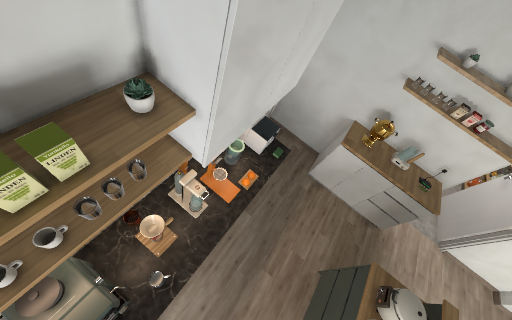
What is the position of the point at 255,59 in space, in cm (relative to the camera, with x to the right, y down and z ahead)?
(-0.2, -32.7, 68.3)

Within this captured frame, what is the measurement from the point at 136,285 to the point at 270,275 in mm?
1468

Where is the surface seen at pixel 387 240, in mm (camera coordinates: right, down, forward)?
(1856, 1136, 2959)

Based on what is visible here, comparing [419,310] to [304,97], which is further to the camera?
[304,97]

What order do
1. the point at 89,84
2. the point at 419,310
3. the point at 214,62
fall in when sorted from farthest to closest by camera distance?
the point at 419,310 → the point at 89,84 → the point at 214,62

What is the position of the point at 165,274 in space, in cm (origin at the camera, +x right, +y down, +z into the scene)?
(-54.5, 69.0, 126.3)

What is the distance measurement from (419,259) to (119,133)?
152.49 inches

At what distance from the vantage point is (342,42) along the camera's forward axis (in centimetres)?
220.3

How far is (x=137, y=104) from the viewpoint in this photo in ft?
2.07

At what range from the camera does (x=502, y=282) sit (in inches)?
113.58

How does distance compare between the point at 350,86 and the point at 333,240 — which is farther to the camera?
the point at 333,240

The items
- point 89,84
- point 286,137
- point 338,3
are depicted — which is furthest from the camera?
point 286,137

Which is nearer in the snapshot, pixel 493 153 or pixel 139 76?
pixel 139 76

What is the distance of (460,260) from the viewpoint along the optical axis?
3052 mm

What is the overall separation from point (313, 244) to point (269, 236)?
1.909 feet

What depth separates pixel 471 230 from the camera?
112.81 inches

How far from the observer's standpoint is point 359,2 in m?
1.93

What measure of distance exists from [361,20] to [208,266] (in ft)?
9.35

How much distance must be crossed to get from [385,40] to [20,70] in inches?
98.76

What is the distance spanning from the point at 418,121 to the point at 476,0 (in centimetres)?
104.7

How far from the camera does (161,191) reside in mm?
1500

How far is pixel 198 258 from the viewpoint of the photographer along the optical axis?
135.7 centimetres

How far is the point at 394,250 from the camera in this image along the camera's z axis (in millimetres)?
2910
